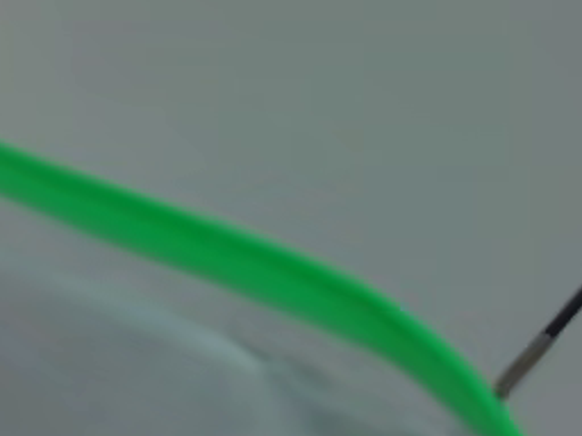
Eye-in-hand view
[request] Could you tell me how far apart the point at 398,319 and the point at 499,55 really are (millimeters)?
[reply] Estimated: 90 mm.
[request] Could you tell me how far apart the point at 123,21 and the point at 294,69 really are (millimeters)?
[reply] Estimated: 70 mm.
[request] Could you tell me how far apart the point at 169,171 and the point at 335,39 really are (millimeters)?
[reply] Estimated: 79 mm.
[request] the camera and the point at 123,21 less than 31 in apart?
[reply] yes
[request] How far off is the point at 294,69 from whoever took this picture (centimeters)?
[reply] Looks like 45 cm.
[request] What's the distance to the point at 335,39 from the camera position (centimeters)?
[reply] 44 cm or so.
